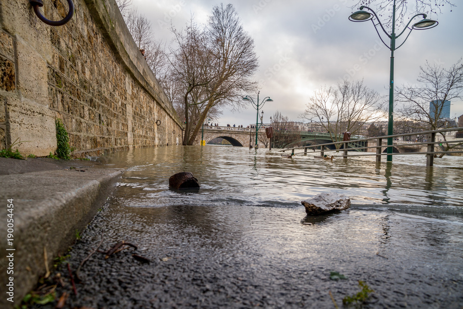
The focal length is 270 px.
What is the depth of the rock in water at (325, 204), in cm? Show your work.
Endpoints: (304, 206), (349, 198)
Real span ≈ 35.7 cm
Span in pixels = √((349 − 304)² + (206 − 198)²) = 46 px
Depth = focal length × real span ÷ span in pixels = 270 × 35.7 ÷ 46 = 209.5 cm
